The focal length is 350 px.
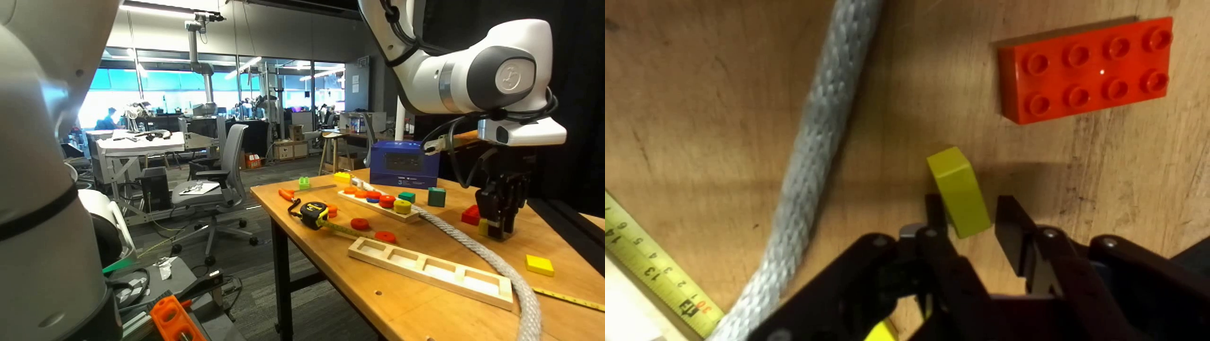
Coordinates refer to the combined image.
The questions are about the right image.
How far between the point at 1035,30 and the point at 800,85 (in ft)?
0.343

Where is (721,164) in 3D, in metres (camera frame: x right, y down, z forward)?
(-0.086, -0.004, 0.160)

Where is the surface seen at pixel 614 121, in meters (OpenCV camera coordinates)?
(-0.127, -0.022, 0.150)

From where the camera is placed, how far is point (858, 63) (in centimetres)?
13.7

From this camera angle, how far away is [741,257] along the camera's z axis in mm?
177

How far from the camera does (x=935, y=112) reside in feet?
0.524

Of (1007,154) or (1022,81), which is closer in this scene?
(1022,81)

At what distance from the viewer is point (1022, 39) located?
151mm

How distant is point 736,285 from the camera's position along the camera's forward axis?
0.183 m

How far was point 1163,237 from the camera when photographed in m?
0.195

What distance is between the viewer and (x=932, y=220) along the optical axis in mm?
142

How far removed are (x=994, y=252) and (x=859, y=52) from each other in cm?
12.4

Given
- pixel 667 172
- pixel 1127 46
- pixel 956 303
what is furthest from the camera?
pixel 667 172

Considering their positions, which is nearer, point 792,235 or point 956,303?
point 956,303

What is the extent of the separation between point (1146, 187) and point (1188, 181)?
0.074 ft

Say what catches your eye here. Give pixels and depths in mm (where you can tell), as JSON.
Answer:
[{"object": "red studded brick", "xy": [1087, 71], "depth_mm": 139}, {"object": "yellow block", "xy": [964, 198], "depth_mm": 150}, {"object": "grey rope", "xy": [808, 137]}]

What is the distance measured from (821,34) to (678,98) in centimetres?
6.8

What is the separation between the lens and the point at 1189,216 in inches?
7.54
